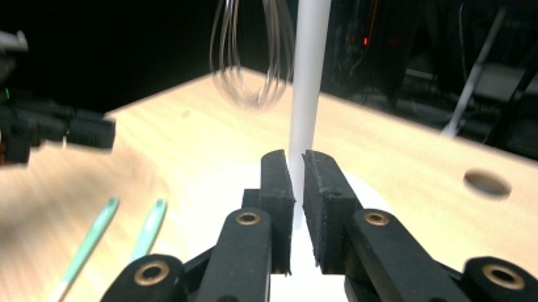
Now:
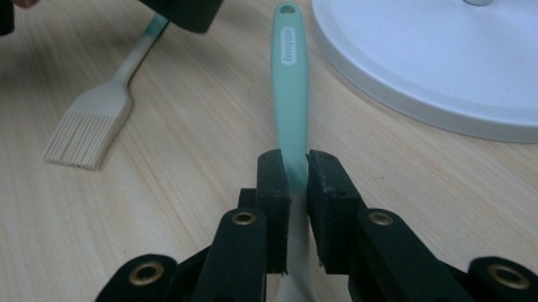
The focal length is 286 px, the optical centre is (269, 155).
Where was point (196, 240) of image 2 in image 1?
out of view
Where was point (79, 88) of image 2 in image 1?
out of view
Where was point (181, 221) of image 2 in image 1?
out of view
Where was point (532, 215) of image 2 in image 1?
out of view
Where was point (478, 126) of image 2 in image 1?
out of view
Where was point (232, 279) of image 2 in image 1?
on the gripper
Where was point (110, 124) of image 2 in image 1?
out of view
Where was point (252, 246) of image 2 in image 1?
on the gripper
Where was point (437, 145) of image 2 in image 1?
out of view
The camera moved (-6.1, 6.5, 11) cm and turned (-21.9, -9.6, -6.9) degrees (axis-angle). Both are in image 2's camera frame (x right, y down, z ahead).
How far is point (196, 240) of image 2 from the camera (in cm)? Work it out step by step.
Match in image 1: out of view, so can't triangulate
Depth by eye ≈ 12.1 cm
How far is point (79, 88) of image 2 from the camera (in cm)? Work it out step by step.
Match in image 1: out of view, so can't triangulate
Depth by eye ≈ 17.3 cm
